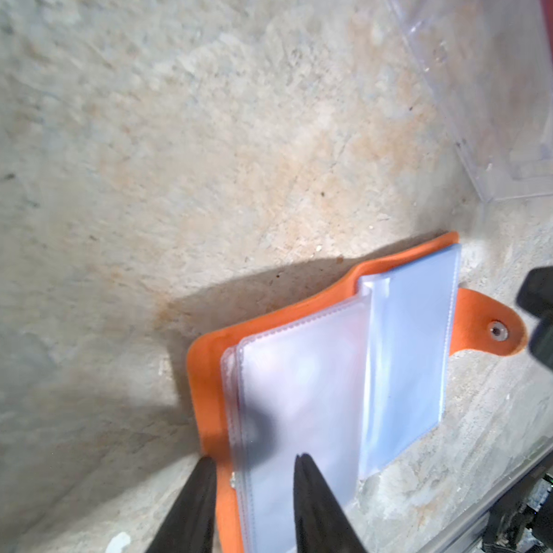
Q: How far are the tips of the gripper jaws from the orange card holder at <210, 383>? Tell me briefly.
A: Straight-line range from the fingertips to the orange card holder at <210, 383>: 2.8 centimetres.
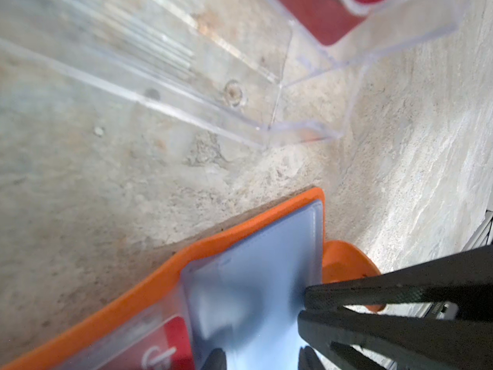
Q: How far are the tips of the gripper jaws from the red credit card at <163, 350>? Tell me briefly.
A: Straight-line range from the fingertips to the red credit card at <163, 350>: 3.4 centimetres.
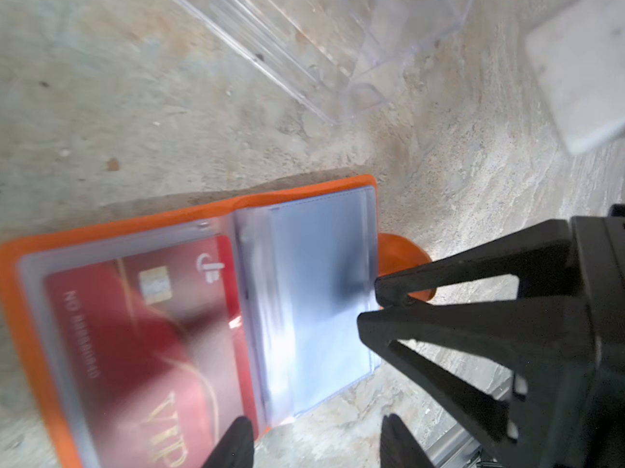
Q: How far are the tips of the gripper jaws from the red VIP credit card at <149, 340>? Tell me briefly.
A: Straight-line range from the fingertips to the red VIP credit card at <149, 340>: 6.1 centimetres.
